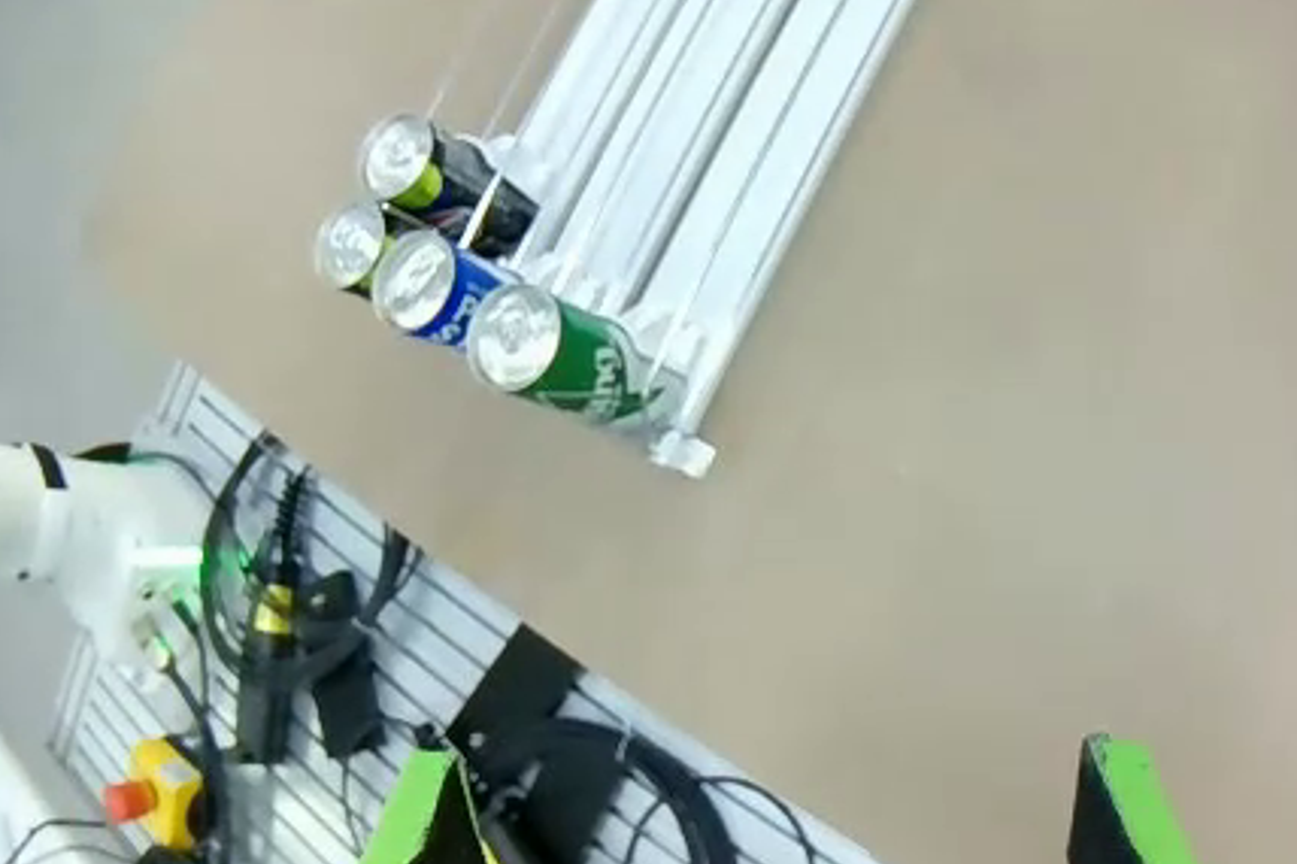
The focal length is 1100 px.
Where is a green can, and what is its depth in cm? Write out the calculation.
Location: (543, 350)
Endpoints: (550, 404), (590, 313)
Span in the image = √((590 − 550)² + (404 − 313)²) = 99 px
True span ≈ 4.7 cm
Distance = focal length × true span ÷ span in the image = 1100 × 4.7 ÷ 99 = 52.2 cm
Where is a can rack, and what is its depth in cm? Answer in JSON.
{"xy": [671, 150], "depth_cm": 63.7}
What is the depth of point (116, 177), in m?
0.872
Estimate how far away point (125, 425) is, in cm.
208.4
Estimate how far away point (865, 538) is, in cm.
56.1
